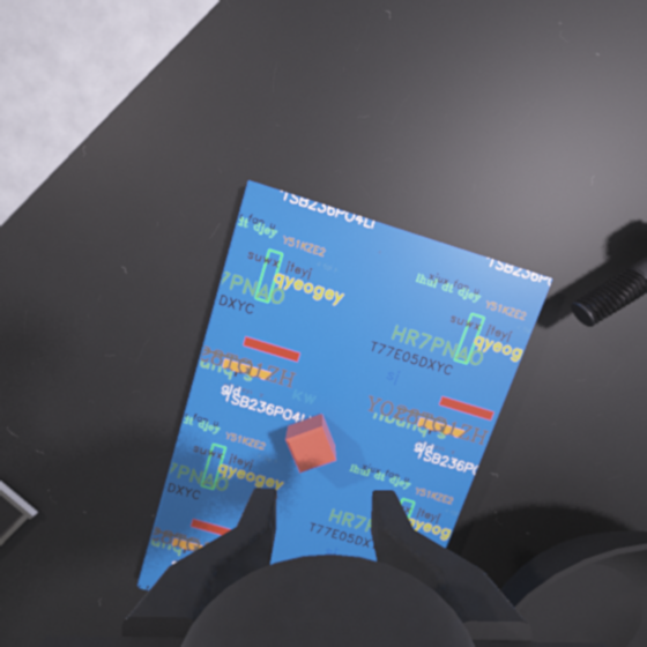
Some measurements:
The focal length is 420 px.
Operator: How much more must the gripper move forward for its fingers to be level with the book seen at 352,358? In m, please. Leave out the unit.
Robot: 0.065
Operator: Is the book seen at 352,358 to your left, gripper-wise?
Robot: no
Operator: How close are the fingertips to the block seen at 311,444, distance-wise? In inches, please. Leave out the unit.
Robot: 1.9
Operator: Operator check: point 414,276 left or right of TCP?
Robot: right
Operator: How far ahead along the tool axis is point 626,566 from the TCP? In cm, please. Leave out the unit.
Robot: 7.9
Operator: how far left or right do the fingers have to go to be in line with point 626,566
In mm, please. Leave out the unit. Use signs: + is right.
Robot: 187
